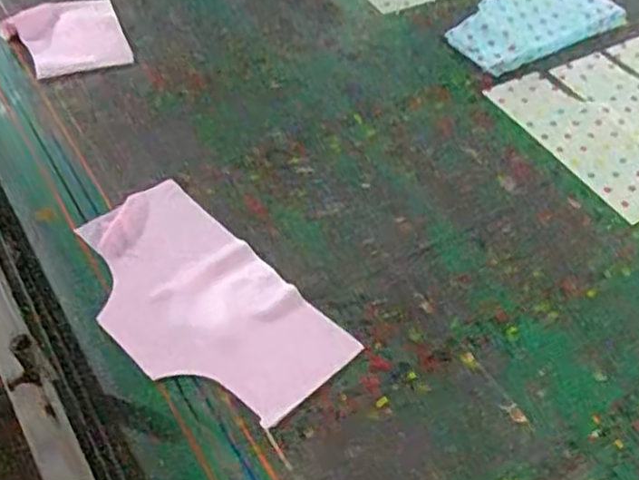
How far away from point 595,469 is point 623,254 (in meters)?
0.28

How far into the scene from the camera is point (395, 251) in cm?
77.6

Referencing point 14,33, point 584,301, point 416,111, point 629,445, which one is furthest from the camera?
point 14,33

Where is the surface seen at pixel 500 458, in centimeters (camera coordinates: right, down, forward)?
(16.5, 19.8, 61.1)

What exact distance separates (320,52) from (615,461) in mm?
703

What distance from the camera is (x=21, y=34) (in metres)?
1.07

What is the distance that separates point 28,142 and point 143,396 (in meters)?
0.49

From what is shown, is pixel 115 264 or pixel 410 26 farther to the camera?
pixel 410 26

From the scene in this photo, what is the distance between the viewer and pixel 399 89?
0.98 meters

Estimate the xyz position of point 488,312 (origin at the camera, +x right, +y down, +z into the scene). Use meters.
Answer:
(0.178, 0.077, 0.719)

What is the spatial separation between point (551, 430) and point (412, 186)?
13.55 inches

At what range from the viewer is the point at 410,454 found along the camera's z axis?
609mm

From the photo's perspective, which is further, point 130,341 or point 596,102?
point 596,102

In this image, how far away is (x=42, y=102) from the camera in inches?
38.15

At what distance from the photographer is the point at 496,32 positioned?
1.06 m

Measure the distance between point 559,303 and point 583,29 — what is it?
571 mm

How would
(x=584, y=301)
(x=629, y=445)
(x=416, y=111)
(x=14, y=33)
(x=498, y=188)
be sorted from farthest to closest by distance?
(x=14, y=33)
(x=416, y=111)
(x=498, y=188)
(x=584, y=301)
(x=629, y=445)

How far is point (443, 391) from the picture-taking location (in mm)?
655

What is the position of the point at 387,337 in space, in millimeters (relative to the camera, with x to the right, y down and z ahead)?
(70, 101, 702)

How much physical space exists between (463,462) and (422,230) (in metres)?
0.29

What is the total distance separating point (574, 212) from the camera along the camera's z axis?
2.731ft

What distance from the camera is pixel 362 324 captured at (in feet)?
2.33

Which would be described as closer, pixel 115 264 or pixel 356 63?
pixel 115 264
